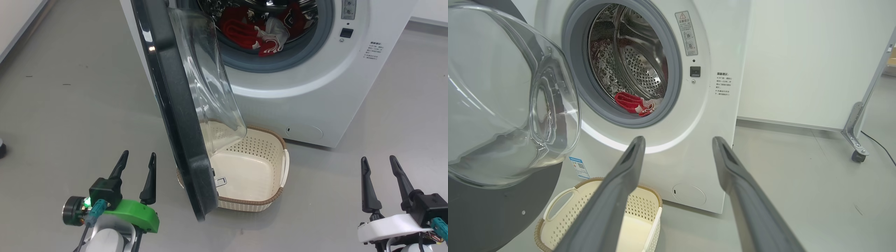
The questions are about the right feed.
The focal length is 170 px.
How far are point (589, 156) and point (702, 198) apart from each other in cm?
36.9

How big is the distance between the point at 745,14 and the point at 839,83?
0.744 m

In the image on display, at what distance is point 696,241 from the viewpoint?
0.453 metres

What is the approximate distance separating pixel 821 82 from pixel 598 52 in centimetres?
87.9

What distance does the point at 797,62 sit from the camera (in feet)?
2.295

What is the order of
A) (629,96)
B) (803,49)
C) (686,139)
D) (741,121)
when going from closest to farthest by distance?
(686,139) < (629,96) < (803,49) < (741,121)

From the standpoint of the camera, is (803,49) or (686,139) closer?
(686,139)

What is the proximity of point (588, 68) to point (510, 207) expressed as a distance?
1.241 ft

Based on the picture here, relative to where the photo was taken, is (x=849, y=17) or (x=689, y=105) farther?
(x=849, y=17)

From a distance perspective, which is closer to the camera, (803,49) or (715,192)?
(715,192)

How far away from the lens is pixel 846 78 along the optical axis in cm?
66.9

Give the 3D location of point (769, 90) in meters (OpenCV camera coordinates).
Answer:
(0.464, -0.231, 0.787)

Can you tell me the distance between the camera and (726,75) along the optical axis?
29.6cm

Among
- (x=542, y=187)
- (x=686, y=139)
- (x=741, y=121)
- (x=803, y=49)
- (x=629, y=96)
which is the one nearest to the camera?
(x=542, y=187)

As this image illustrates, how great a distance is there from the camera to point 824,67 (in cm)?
67.6

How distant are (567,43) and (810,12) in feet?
2.735

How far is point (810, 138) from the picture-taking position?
838 mm

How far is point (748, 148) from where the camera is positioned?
79.4 cm

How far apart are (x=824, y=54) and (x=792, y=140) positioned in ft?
1.274

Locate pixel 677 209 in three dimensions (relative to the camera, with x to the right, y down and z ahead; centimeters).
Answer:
(2.1, 22.4, 54.3)

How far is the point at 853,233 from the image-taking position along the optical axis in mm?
437

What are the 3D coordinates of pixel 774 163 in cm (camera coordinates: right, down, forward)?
(43.1, 10.1, 69.6)

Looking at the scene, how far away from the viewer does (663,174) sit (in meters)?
0.479
